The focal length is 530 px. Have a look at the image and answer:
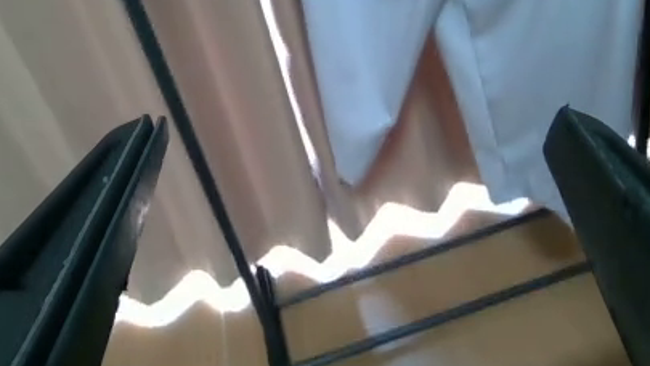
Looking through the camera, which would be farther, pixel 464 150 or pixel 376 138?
pixel 464 150

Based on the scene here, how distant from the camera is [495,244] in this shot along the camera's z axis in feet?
3.504

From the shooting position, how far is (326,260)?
1.135 metres

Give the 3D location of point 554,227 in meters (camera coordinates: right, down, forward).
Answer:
(0.457, 0.087, 1.065)

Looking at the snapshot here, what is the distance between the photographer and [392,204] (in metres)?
1.140

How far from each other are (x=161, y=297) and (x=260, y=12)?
0.662m

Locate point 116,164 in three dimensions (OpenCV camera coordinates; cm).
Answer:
(-6.1, -0.6, 15.1)

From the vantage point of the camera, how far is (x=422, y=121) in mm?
998

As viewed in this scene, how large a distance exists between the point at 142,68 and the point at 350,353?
613 millimetres

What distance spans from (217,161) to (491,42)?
53.9 cm

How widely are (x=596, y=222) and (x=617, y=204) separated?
0.46 inches

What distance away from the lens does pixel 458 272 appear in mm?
1041

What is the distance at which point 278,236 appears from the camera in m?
1.141

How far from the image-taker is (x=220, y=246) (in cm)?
106.9

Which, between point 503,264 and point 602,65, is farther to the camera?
point 503,264

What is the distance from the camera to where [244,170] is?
1038 mm

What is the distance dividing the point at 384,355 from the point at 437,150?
0.404 m

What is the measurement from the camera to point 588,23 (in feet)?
2.046

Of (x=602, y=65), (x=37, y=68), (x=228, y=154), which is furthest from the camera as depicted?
(x=228, y=154)

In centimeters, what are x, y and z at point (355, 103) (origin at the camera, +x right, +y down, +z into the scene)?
(4.7, -13.1, 84.9)

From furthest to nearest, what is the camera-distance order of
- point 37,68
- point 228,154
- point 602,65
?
point 228,154
point 37,68
point 602,65

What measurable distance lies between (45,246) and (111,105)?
2.730 ft

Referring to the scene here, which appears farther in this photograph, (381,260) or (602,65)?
(381,260)
